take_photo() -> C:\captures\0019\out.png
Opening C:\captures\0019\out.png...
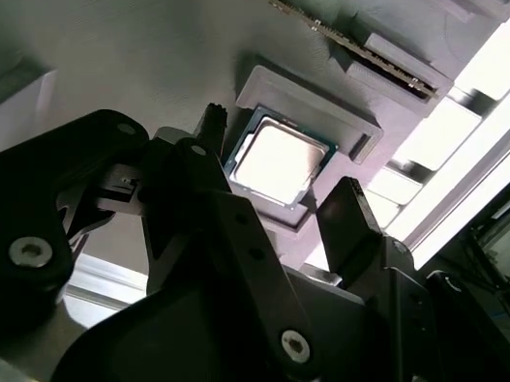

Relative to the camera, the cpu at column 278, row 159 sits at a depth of 0.156 m.
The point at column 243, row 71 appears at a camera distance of 0.149 m.
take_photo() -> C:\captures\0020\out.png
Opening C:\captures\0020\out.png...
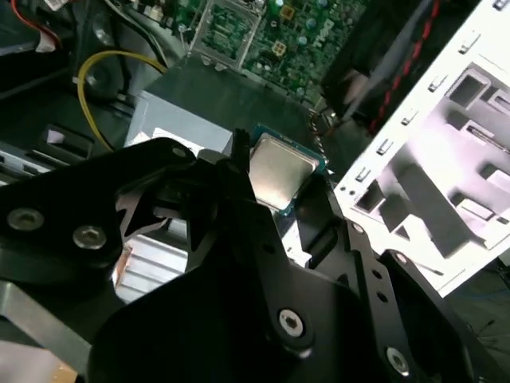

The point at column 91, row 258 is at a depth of 0.061 m.
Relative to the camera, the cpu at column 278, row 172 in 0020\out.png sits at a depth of 0.151 m.
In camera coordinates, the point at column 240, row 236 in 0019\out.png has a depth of 0.082 m.
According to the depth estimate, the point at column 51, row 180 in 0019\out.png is 0.078 m from the camera.
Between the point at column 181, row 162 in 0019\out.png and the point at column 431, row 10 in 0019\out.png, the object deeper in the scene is the point at column 431, row 10 in 0019\out.png.
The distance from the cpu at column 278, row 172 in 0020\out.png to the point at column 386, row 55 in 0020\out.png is 0.095 m.
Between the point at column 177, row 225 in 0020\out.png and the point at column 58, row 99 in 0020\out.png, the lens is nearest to the point at column 177, row 225 in 0020\out.png.
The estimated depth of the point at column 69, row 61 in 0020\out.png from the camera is 0.324 m.
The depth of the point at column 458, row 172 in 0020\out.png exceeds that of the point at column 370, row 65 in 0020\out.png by 0.178 m.
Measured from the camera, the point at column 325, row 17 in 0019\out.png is 0.138 m away.
